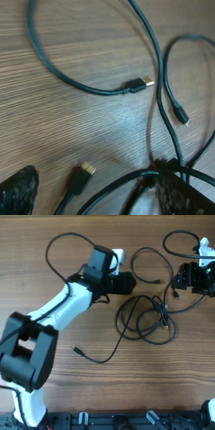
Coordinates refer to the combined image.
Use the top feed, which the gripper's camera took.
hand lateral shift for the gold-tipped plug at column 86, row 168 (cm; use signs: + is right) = -1.1
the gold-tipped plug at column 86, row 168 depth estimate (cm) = 18.1
